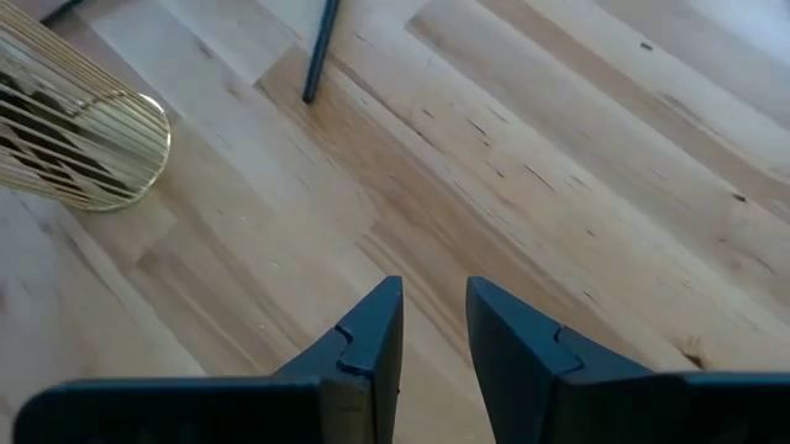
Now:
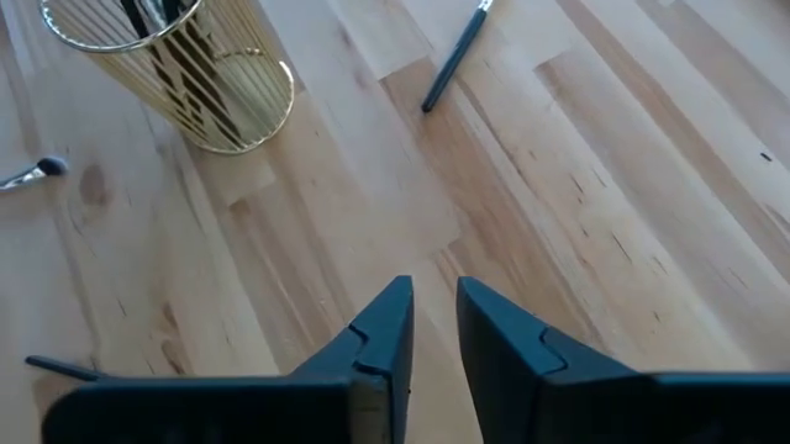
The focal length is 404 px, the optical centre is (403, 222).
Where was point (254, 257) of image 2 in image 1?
[179, 305]
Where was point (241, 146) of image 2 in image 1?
[129, 196]
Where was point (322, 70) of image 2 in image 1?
[192, 92]
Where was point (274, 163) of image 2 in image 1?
[170, 203]
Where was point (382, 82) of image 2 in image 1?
[256, 85]
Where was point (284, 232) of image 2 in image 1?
[202, 270]
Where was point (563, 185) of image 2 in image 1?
[466, 133]
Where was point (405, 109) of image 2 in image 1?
[287, 105]
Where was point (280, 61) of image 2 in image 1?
[142, 94]
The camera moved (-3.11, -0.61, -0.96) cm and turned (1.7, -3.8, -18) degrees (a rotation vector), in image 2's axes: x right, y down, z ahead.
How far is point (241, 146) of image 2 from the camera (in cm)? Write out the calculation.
Match in image 1: (129, 196)
Lens distortion: small
With the camera's turn undone = (129, 196) rotated by (-1.7, 3.8, 18) degrees = (186, 133)
Shift in x = 186 - 241 = -55 px
Pixels from centre = 186 - 403 = -217 px
Depth = (focal length * move right - pixels from centre * move ahead) / shift = (404 * (-3.11) - (-217) * (-0.96)) / (-55) = (-1256.44 - 208.32) / (-55) = -1464.76 / (-55) = 26.6 cm
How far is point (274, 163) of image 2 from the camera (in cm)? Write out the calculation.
Match in image 1: (170, 203)
Lens distortion: small
With the camera's turn undone = (170, 203) rotated by (-1.7, 3.8, 18) degrees = (219, 151)
Shift in x = 219 - 274 = -55 px
Pixels from centre = 219 - 403 = -184 px
Depth = (focal length * move right - pixels from centre * move ahead) / shift = (404 * (-3.11) - (-184) * (-0.96)) / (-55) = (-1256.44 - 176.64) / (-55) = -1433.08 / (-55) = 26.1 cm
